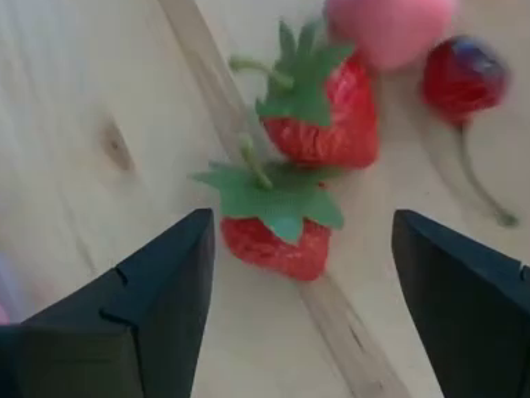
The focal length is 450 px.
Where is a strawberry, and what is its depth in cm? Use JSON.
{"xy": [316, 111], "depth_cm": 11.3}
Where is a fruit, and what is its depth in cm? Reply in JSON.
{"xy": [389, 8], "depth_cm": 11.5}
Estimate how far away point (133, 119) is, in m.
0.157
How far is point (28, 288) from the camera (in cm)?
16.5
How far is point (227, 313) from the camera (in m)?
0.148
